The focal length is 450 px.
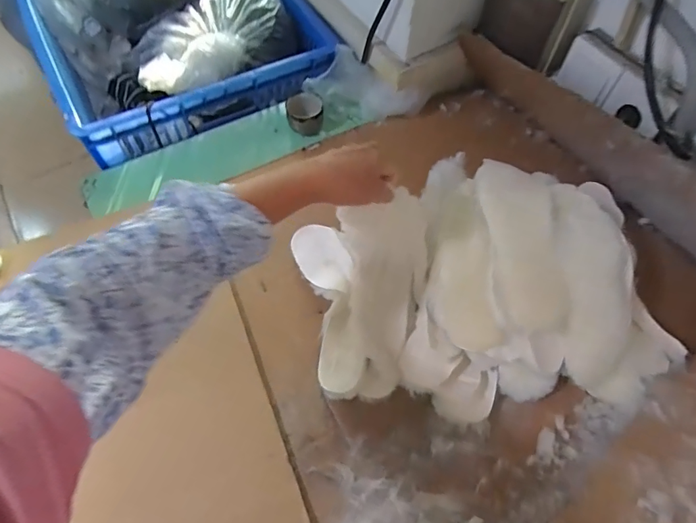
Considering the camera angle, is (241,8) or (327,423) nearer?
(327,423)

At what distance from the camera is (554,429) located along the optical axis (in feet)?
1.688

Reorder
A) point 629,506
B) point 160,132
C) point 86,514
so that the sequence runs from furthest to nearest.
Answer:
1. point 160,132
2. point 86,514
3. point 629,506

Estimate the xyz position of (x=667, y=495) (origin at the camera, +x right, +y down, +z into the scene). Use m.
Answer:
(0.308, 0.225, 0.431)

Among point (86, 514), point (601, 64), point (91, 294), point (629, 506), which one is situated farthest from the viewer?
point (601, 64)

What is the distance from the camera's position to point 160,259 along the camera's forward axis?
0.312 meters

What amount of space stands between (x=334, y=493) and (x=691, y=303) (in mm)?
548

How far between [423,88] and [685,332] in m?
0.534

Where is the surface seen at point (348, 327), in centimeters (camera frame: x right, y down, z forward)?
(0.0, 8.1, 54.6)

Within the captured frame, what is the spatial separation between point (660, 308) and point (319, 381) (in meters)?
0.491

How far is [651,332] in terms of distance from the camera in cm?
53.5

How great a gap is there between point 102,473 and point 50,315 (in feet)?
1.293

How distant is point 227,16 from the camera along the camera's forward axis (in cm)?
83.5

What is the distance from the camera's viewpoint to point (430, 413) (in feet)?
1.704

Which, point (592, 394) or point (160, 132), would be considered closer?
point (592, 394)

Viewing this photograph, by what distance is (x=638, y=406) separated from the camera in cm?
50.4

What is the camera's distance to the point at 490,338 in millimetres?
496

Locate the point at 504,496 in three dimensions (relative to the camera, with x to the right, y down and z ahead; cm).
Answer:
(16.8, 25.2, 47.8)

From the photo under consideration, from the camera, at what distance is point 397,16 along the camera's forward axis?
701 mm

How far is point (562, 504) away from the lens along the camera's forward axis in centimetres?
45.1

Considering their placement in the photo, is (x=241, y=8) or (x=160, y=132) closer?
(x=160, y=132)

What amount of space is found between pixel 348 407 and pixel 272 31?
67.6cm

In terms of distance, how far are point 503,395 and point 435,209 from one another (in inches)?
9.50
